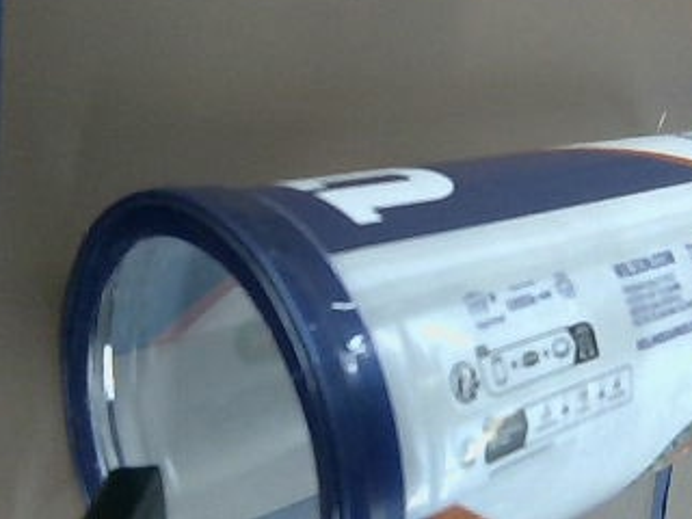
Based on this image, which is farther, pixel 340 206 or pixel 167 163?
pixel 167 163

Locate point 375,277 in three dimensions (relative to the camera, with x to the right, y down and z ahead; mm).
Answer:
(4, 3, 143)

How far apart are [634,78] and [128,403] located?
0.184 metres

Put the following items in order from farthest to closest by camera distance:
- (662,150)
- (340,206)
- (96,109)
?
(662,150) → (96,109) → (340,206)

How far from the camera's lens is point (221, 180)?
201 mm

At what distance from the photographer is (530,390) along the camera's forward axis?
0.508 ft

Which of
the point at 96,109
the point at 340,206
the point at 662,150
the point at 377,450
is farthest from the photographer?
the point at 662,150

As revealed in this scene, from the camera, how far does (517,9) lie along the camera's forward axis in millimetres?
252

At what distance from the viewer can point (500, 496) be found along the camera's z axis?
154 millimetres

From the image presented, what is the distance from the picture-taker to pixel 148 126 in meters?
0.188

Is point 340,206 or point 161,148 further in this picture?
point 161,148

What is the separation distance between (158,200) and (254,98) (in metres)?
0.058

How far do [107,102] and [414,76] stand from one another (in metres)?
0.078

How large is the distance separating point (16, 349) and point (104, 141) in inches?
1.55

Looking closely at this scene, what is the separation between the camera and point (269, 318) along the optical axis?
13.3 cm

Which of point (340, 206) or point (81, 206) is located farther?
point (81, 206)

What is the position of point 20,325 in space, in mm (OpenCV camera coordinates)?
(-56, 11, 178)

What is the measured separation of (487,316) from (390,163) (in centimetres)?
8.5

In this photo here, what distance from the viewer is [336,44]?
0.705ft

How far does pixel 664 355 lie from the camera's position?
18.0 cm

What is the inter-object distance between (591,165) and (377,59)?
0.178 ft

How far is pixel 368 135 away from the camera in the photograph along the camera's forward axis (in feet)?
0.740

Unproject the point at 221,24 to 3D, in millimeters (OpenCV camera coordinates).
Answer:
(-24, -45, 195)
